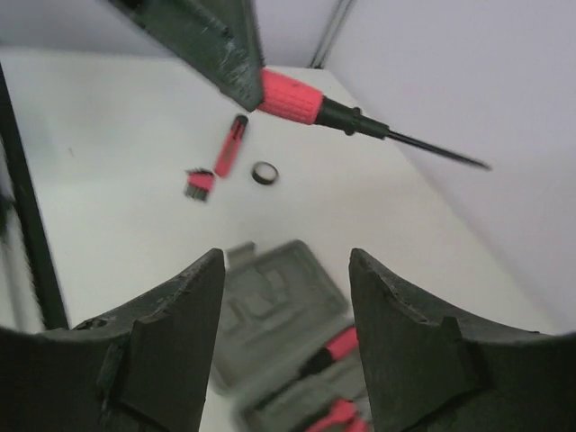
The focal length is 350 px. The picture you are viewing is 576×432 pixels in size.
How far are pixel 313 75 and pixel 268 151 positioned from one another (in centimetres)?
36.3

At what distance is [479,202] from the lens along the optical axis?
0.703 m

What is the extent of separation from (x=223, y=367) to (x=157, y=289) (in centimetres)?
30.2

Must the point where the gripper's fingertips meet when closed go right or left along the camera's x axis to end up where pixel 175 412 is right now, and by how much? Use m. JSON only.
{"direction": "left", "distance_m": 0.026}

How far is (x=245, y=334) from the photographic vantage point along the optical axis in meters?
0.394

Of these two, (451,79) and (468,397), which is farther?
(451,79)

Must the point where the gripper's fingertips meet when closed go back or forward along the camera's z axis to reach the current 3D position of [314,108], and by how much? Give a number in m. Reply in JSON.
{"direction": "forward", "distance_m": 0.035}

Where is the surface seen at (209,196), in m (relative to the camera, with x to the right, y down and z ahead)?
(-0.117, -0.028, 0.506)

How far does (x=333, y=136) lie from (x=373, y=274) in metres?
0.652

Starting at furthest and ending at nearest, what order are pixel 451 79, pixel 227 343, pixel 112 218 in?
pixel 451 79 → pixel 112 218 → pixel 227 343

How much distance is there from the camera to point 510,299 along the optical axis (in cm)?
63.2

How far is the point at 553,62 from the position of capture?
1.853 feet

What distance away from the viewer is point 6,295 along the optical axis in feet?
1.095

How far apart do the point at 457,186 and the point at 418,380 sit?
74.1 cm

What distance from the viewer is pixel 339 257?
0.532 meters

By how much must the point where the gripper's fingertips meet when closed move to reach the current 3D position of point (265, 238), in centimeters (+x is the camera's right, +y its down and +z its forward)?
(-3.4, 1.6, 34.9)

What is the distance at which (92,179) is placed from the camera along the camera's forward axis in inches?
17.60

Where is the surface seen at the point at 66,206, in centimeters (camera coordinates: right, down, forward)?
(-26.5, -1.1, 41.1)

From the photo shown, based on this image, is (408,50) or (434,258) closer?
(434,258)

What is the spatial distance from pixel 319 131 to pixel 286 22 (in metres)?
0.309

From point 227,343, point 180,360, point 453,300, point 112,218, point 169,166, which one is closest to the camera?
point 180,360

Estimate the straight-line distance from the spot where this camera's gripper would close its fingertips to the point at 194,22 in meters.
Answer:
0.115

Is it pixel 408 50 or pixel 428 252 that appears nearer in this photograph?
pixel 428 252

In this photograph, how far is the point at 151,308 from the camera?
0.085 metres

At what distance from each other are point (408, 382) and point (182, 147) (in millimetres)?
525

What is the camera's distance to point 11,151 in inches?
16.86

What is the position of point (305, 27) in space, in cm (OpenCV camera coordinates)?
(3.7, -46.6, 86.4)
